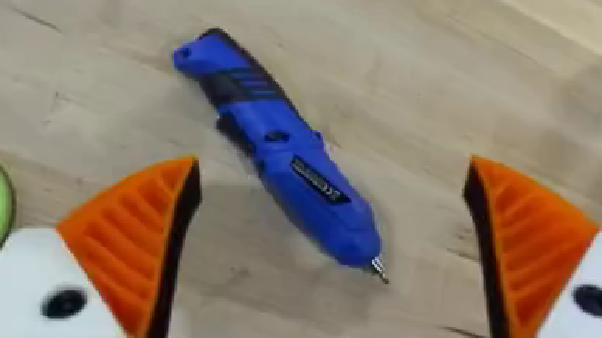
How long would a straight line from point column 230, row 287 to point column 233, row 251 be (inches)?

1.0 in

Depth order question: does point column 528, row 171 come after point column 230, row 287 going away from the camera?
Options: Yes | No

Yes

Please report the distance between the lens and point column 582, row 16.
Options: 19.1 in | 8.8 in | 41.4 in

19.1 in

How far off is point column 38, row 106 from whoever took this picture?
Options: 22.3 in | 60.1 in | 36.6 in | 13.6 in

13.6 in

How far off is point column 233, row 251 from whoever took this picture?
Options: 7.5 in | 16.0 in

16.0 in

Not the pixel distance, the real one: how far is point column 582, row 16 from point column 236, row 312?
Options: 9.2 in | 15.1 in | 24.7 in

15.1 in

